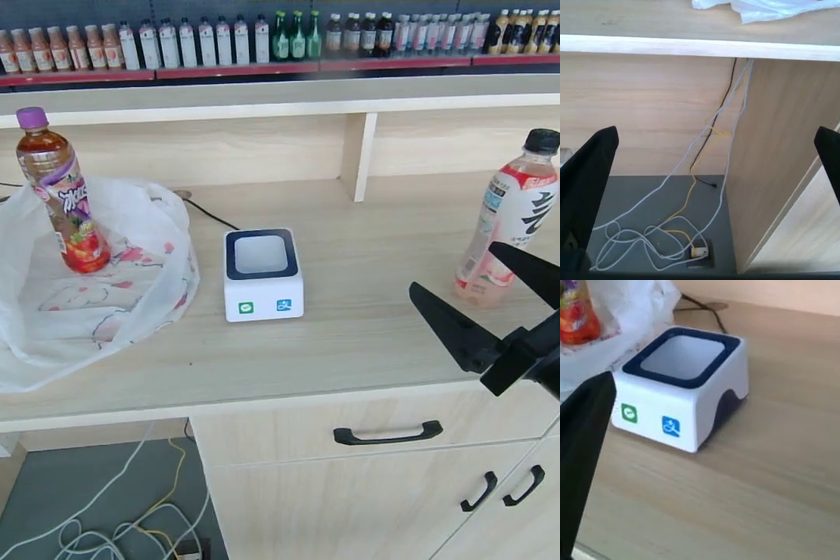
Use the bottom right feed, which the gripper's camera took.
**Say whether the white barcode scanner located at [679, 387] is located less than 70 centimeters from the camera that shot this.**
Yes.

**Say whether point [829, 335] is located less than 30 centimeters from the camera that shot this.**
No.

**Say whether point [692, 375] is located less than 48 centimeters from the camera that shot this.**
Yes.

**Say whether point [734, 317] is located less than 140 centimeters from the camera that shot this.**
Yes.

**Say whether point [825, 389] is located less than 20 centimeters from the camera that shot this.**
No.

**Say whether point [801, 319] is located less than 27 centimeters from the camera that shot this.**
No.

